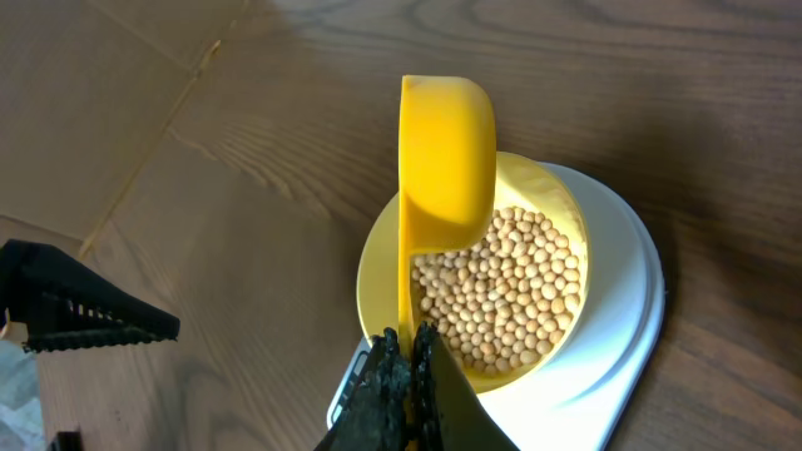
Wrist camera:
From the fingertips, the distance to the bowl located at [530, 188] comes to 133 millimetres.
Distance from the fingertips to the bright yellow scoop: 66 millimetres.
The Euclidean distance from the gripper fingertips to the scale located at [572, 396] is 131 millimetres.
